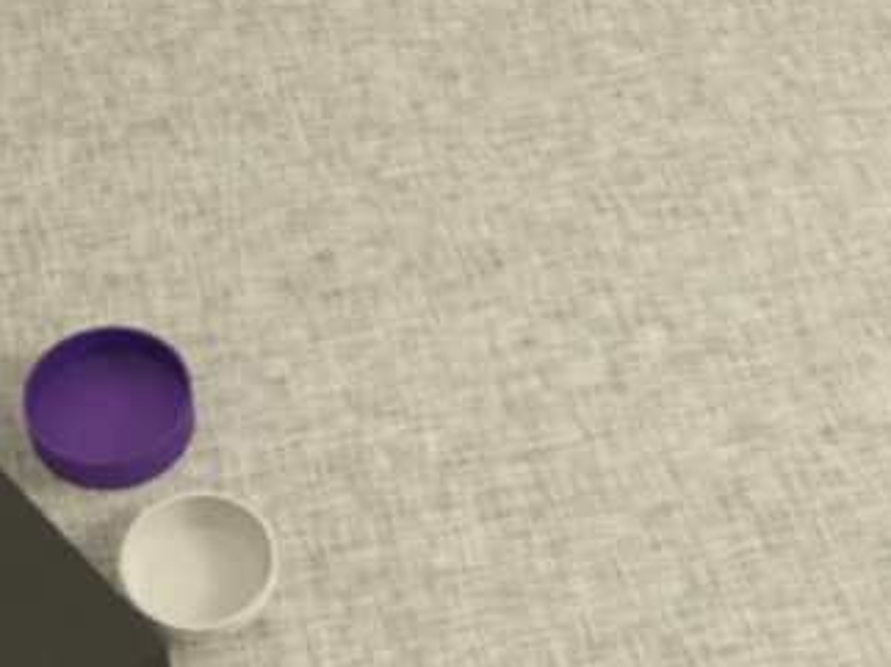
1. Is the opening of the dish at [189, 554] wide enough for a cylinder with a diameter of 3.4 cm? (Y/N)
Y
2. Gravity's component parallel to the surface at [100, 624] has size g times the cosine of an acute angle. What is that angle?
90°
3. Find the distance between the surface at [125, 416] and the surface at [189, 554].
6.6 cm
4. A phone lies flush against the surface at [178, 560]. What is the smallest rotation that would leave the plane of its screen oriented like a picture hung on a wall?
90°
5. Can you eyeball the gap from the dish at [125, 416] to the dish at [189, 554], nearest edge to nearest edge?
2.0 cm
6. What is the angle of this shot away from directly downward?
37°
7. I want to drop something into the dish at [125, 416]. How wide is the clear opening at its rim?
6.0 cm
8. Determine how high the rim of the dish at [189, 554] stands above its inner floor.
1.5 cm
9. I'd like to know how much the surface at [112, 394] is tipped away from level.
0°
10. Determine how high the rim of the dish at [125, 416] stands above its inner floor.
1.5 cm
